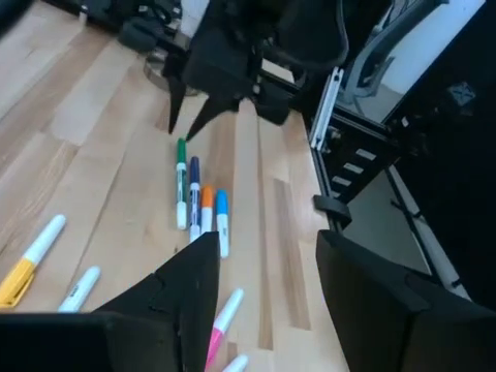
From the fingertips, the distance to the orange-capped marker at x=208, y=190 comes to 27.4 centimeters.
Centering the tool tip on the yellow marker at x=12, y=288 calls for a sideways translation of 16.8 centimeters left.
The pink marker at x=221, y=324 is located 19.3 centimeters from the end effector's fingertips.
